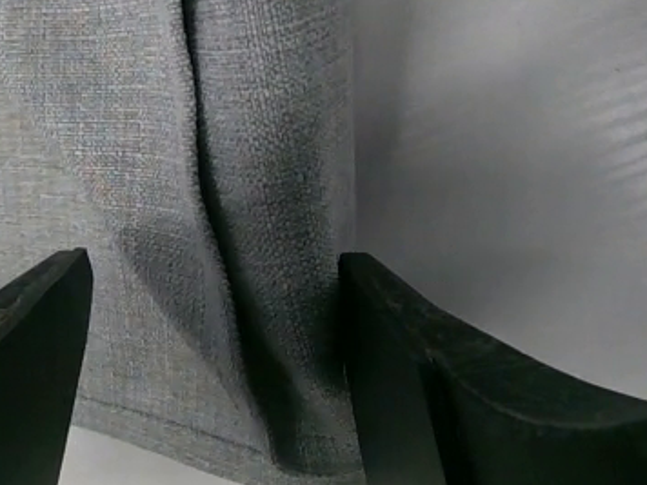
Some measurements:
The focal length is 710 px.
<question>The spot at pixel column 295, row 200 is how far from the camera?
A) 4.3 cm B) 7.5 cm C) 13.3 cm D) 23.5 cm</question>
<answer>C)</answer>
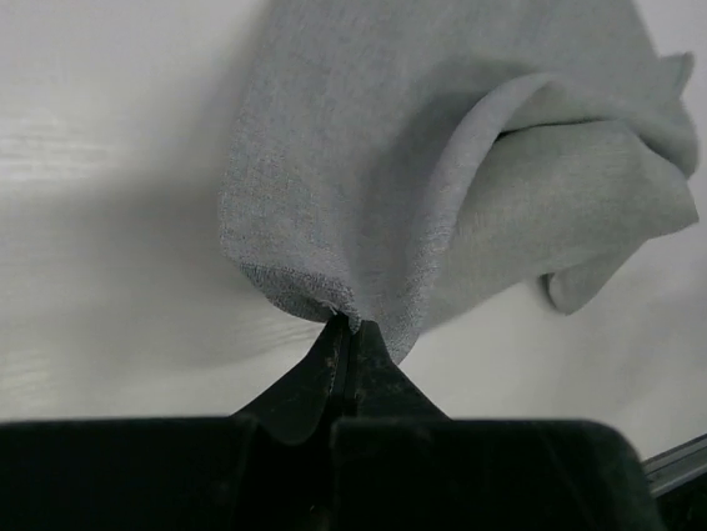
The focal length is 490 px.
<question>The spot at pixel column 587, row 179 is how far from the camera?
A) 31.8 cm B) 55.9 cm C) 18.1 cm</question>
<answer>A)</answer>
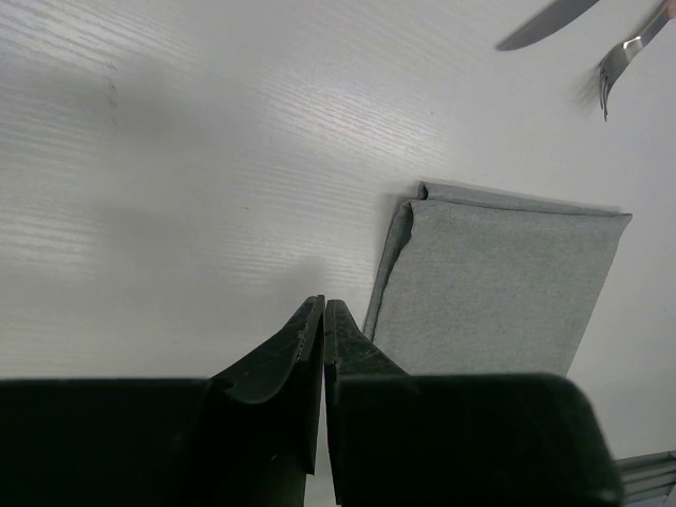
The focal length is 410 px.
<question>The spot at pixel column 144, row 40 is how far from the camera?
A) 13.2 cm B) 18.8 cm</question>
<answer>B)</answer>
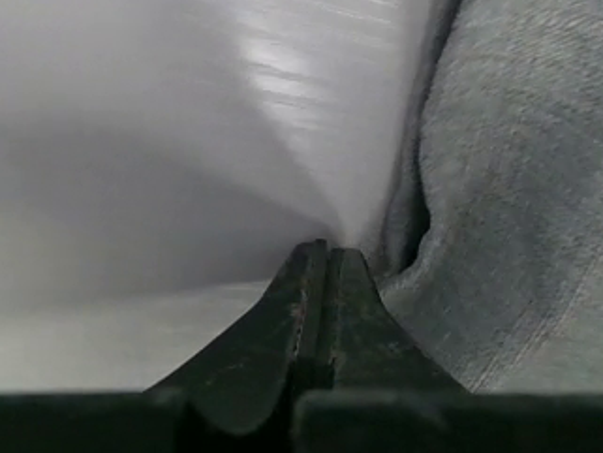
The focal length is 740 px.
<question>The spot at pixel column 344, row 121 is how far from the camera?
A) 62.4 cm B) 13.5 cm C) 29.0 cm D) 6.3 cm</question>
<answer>B)</answer>
